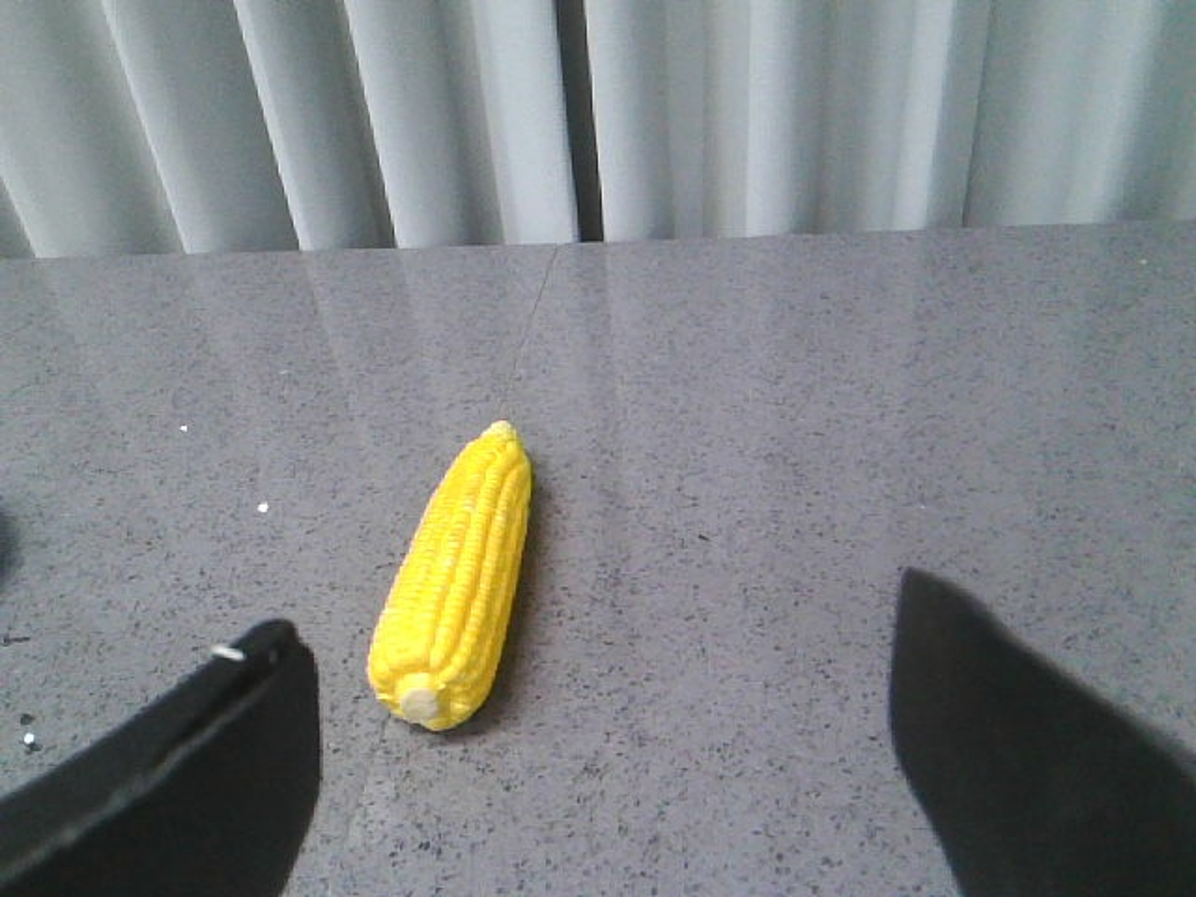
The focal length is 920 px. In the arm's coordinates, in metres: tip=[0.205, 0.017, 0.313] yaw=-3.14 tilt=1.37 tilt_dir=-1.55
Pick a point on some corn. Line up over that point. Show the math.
Corn: at (458, 570)
Spot straight below the gripper: below the picture
Gap right in the picture ≈ -0.074 m
Gap up in the picture ≈ 0.196 m
Picture right, in the arm's axes = (cos(yaw), sin(yaw)) = (cos(-3.14), sin(-3.14)) = (-1.000, -0.002)
Picture up, in the arm's axes = (-sin(yaw), cos(yaw)) = (0.002, -1.000)
Move = gap right × picture right + gap up × picture up = -0.074 × (-1.000, -0.002) + 0.196 × (0.002, -1.000) = (0.074, -0.196) m
Target = tip + move = (0.205, 0.017) + (0.074, -0.196) = (0.279, -0.179) m
Distance to move = √(0.074² + (-0.196)²) = 0.210 m
Lined up already (within 0.02 m)? 0.210 ≥ 0.02, so no
